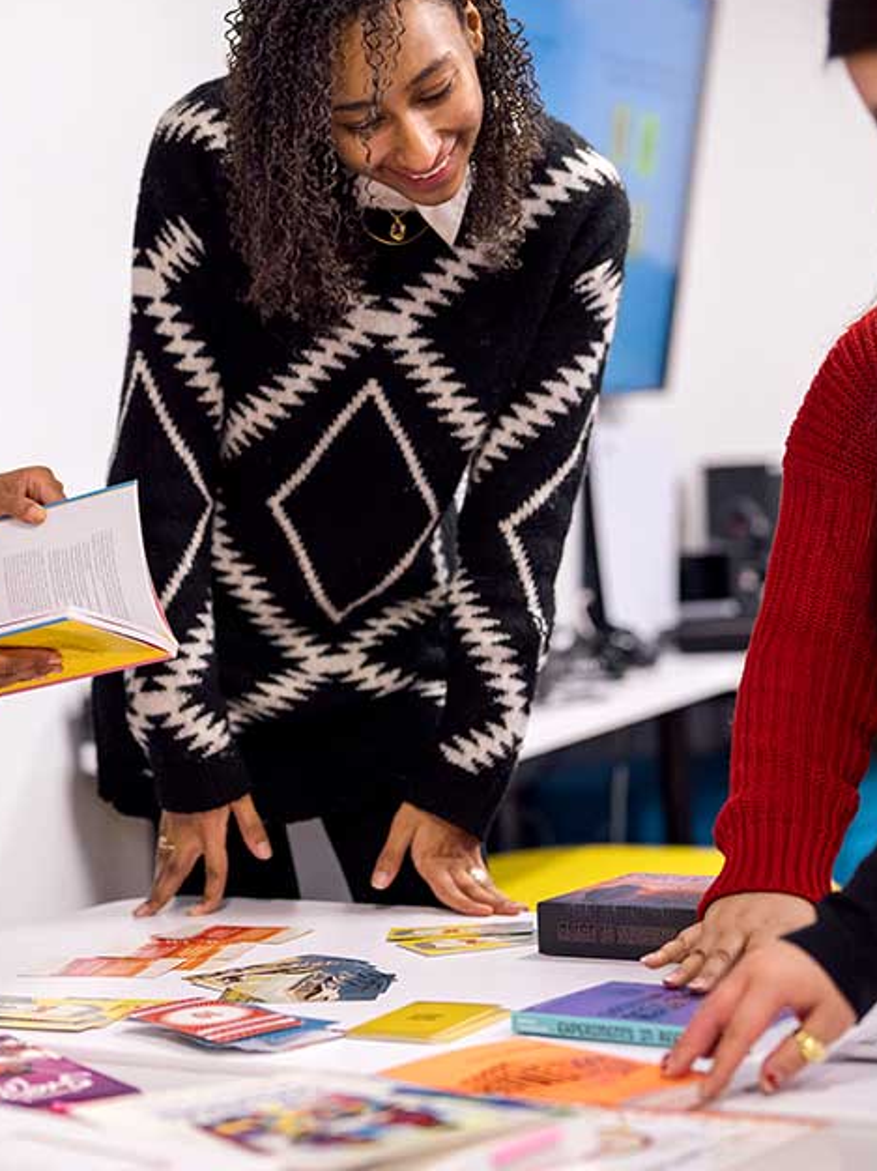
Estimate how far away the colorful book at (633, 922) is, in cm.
169.0
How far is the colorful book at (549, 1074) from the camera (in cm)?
134.9
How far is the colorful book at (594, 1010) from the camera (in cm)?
145.5
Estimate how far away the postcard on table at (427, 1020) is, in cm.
148.6
